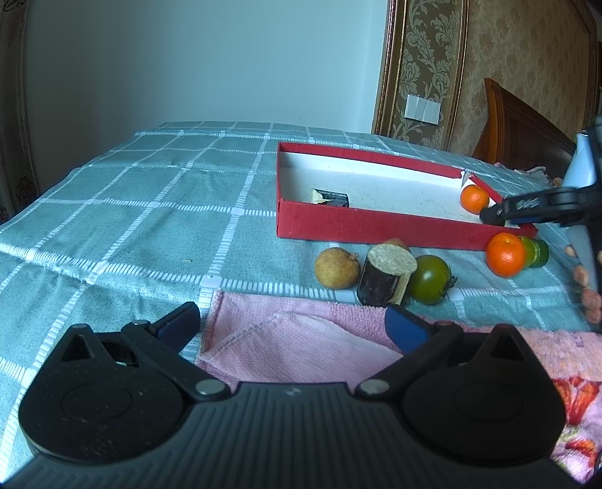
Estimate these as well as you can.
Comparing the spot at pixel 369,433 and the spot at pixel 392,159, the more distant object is the spot at pixel 392,159.
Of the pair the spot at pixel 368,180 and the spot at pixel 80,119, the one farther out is the spot at pixel 80,119.
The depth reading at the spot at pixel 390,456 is 1.5 inches.
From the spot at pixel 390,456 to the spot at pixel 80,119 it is 40.9 inches.
